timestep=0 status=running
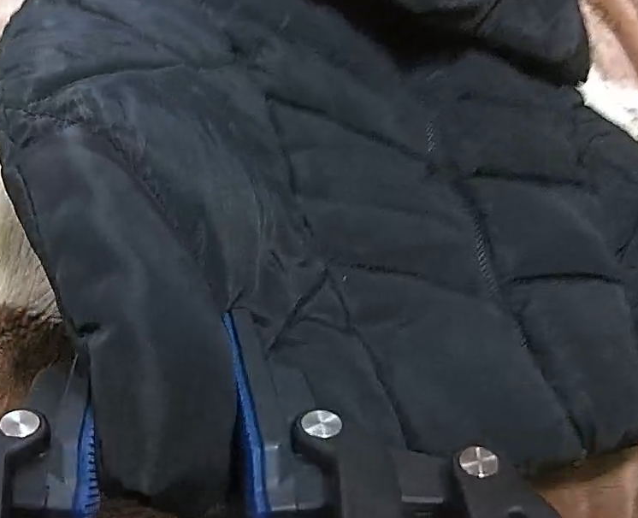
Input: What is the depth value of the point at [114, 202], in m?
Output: The point at [114, 202] sits 0.11 meters from the camera.
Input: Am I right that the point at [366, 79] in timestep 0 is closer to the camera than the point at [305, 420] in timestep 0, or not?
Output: no
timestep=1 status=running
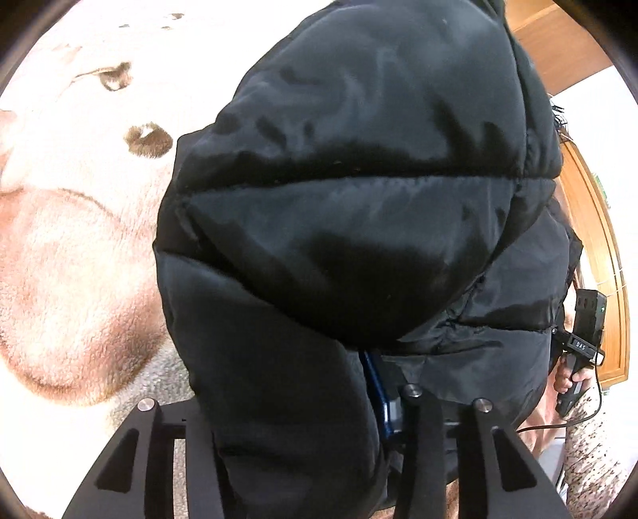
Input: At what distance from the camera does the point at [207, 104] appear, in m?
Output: Measured from the camera, the point at [207, 104] is 0.14 meters away.
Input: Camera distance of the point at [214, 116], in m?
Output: Looking through the camera, the point at [214, 116] is about 0.14 meters away.
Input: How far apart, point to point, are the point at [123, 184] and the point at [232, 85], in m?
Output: The vector from the point at [123, 184] to the point at [232, 85] has a length of 0.13 meters.
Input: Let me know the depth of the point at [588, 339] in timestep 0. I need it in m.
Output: The depth at the point at [588, 339] in timestep 0 is 0.27 meters.
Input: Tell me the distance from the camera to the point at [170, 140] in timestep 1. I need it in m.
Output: Seen from the camera, the point at [170, 140] in timestep 1 lies at a depth of 0.13 meters.
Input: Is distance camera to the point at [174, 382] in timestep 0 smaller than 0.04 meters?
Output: no
